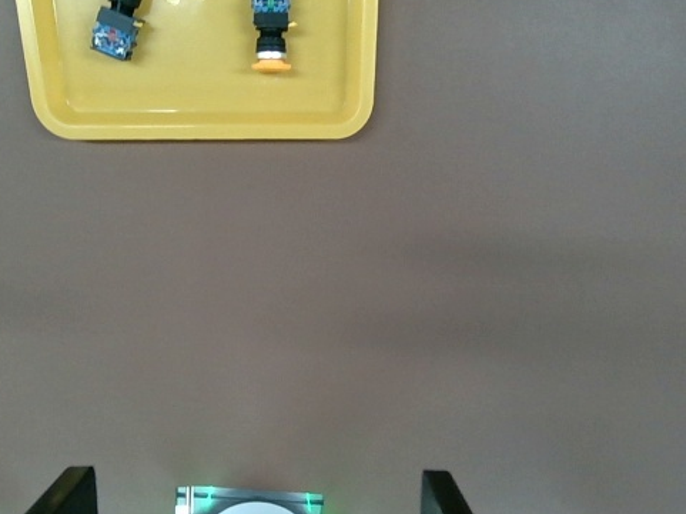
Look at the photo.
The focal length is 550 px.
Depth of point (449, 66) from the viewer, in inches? 22.8 in or so.
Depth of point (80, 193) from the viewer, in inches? 22.8 in or so.
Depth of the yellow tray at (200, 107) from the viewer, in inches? 22.3 in or so.
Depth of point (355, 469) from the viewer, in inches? 28.4 in or so.
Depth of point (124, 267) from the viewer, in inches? 23.9 in or so.
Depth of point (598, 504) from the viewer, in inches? 30.7 in or so.
